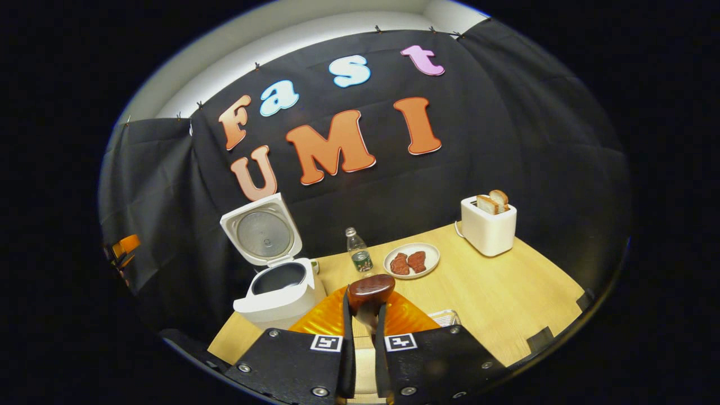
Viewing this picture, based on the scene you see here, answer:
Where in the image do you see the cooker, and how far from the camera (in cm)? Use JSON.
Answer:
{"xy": [280, 296], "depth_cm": 31.0}

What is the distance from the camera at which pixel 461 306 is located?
0.320 m

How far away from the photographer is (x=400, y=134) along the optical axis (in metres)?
0.676

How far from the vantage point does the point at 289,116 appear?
0.675 meters

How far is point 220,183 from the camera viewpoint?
78.8cm

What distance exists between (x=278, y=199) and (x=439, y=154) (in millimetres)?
640

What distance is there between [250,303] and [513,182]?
3.777 ft

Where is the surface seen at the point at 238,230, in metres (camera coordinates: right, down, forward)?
(-0.360, 0.080, 0.437)

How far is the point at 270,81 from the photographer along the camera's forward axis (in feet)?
2.001

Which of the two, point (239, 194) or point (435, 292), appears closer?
point (435, 292)

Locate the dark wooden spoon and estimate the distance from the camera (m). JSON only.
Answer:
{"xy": [369, 291], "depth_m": 0.100}

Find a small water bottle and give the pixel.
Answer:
(358, 253)

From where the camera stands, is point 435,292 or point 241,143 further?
point 241,143

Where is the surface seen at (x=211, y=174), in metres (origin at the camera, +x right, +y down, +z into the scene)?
(-0.868, -0.209, 0.757)

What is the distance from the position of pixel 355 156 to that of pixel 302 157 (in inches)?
9.27

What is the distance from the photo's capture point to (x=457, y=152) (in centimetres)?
67.4

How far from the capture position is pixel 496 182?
0.691m

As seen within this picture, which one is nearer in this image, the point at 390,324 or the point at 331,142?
the point at 390,324

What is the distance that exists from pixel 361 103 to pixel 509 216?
71.4 centimetres

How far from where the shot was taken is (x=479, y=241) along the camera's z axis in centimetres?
47.9
